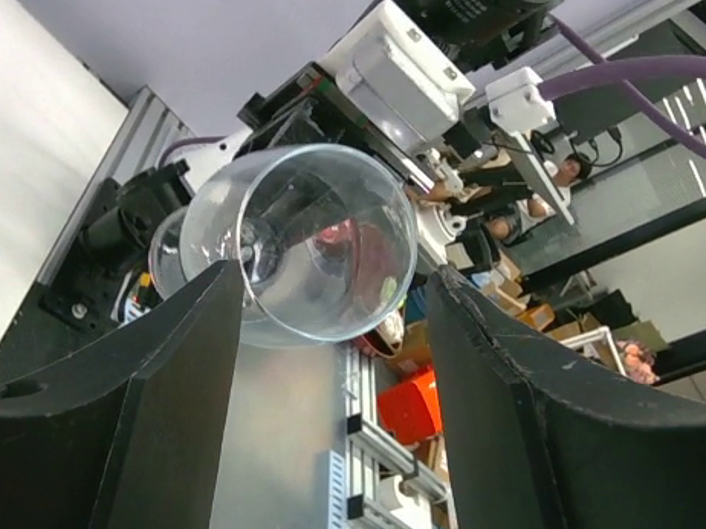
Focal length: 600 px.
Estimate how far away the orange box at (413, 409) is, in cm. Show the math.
Actual size ≈ 26.7 cm
Edge pixels: (401, 382), (427, 438)
Size in pixels = √((427 − 401)² + (438 − 382)²) = 62 px
Distance = focal length × actual size / size in pixels = 600 × 26.7 / 62 = 258.4 cm
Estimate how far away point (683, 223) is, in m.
4.424
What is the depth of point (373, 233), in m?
0.203
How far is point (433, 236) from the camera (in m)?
1.565
